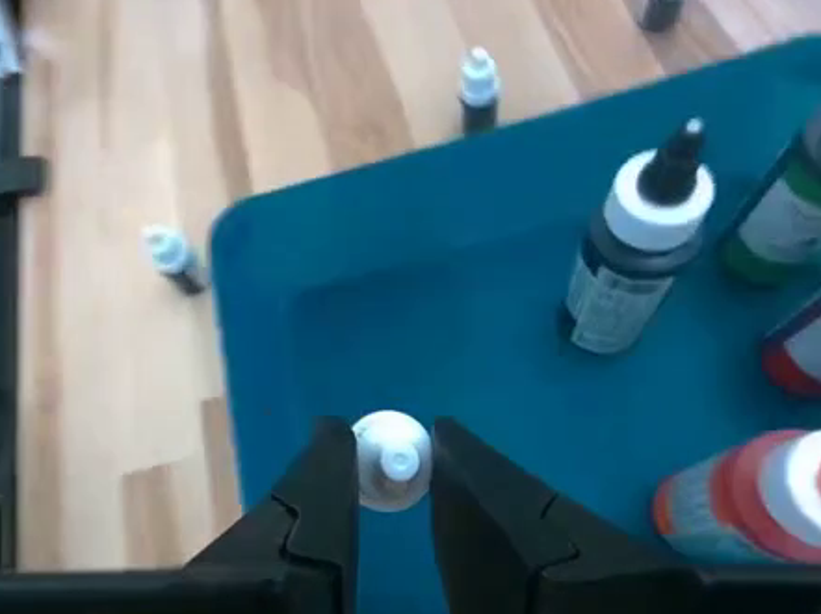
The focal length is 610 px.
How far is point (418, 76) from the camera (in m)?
0.332
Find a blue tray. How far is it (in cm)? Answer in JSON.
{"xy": [394, 262], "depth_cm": 28.8}
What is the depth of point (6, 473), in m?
0.289
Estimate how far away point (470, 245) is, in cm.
28.7
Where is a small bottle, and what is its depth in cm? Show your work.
Location: (641, 242)
Edge pixels: (602, 215), (692, 260)
Apparent size = √((692 - 602)² + (260 - 215)²) = 101 px
Real size ≈ 3.0 cm
Depth = focal length × real size / apparent size = 610 × 3.0 / 101 = 18.1 cm
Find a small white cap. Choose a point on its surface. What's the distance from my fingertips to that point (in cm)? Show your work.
Where the fingertips would meet: at (391, 442), depth ≈ 10.9 cm
Small white cap: at (482, 76), depth ≈ 28.1 cm
Forward = object depth - fingertip depth = 28.1 - 10.9 = 17.2 cm
Right of the fingertips ≈ 5.9 cm
Down from the fingertips ≈ -14.1 cm
Total distance = √(forward² + right² + down²) = √(17.2² + 5.9² + (-14.1)²) = 23.0 cm
